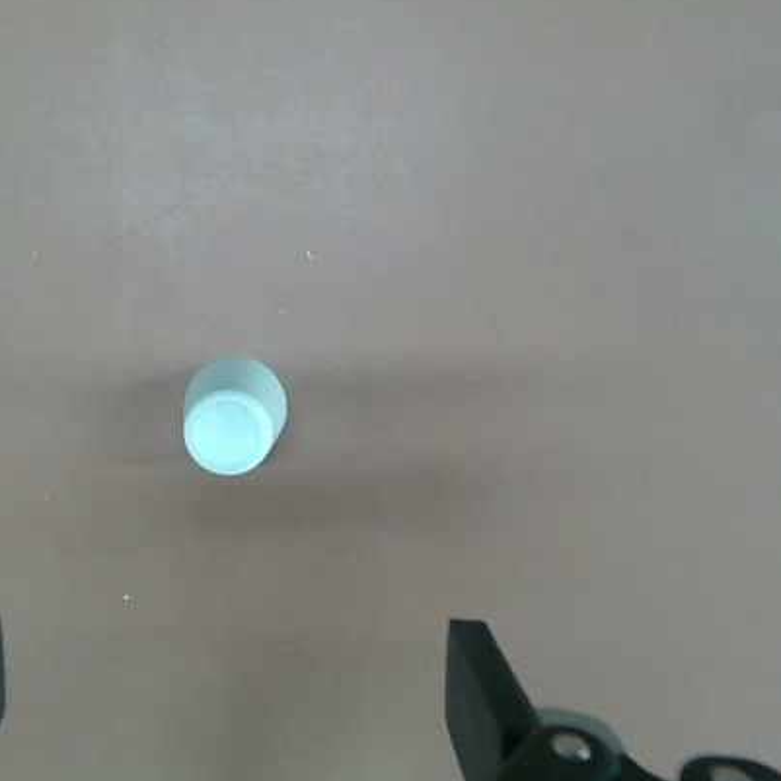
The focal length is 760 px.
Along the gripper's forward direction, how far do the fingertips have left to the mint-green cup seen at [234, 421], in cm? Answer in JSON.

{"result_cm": 31}

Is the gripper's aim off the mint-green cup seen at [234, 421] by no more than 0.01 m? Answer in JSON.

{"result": false}

